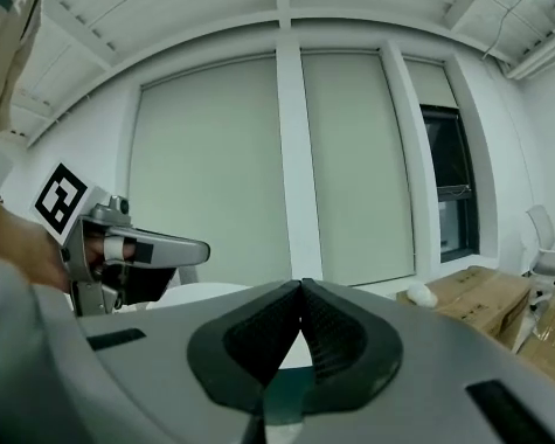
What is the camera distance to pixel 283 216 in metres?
1.31

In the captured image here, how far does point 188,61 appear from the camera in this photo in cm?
121.7

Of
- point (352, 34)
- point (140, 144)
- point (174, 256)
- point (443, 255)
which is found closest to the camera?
point (174, 256)

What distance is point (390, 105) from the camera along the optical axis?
1108mm

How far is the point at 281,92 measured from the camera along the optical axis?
3.586ft

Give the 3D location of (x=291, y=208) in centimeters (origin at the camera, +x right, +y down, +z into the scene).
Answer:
(9.0, -8.6, 114.6)

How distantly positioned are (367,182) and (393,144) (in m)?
0.41

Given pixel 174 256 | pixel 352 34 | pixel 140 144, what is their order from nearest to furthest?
1. pixel 174 256
2. pixel 352 34
3. pixel 140 144

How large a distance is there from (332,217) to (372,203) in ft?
1.08

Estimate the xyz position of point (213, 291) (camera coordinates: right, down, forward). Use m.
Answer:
(-0.423, 0.460, 1.139)

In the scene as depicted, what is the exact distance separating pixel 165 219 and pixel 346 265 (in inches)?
60.31

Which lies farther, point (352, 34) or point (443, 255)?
point (443, 255)

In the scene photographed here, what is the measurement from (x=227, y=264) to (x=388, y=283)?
4.093 ft

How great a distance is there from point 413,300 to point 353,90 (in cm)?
160.0

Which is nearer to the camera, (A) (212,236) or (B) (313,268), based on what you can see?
(B) (313,268)

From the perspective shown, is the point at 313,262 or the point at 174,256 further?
the point at 313,262

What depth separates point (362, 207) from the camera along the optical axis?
4.012 ft

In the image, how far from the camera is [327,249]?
4.222 feet

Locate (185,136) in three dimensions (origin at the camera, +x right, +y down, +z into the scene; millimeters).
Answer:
(-837, -722, 1375)

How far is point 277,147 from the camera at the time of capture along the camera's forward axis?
50.38 inches

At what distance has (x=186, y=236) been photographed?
142.2 centimetres

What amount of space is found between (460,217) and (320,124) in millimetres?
1673

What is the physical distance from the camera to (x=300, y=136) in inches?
43.36
